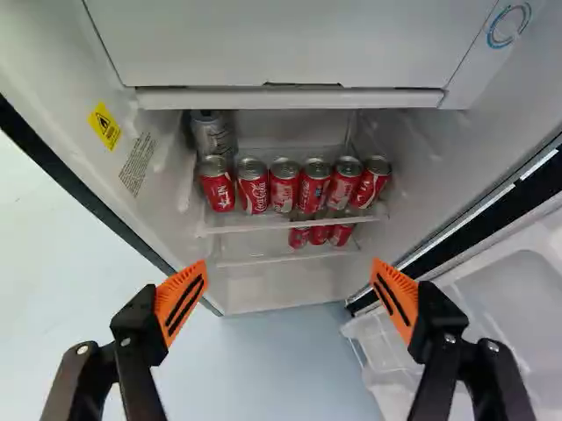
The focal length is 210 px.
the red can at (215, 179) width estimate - 5.1 centimetres.
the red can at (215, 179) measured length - 10.7 centimetres.
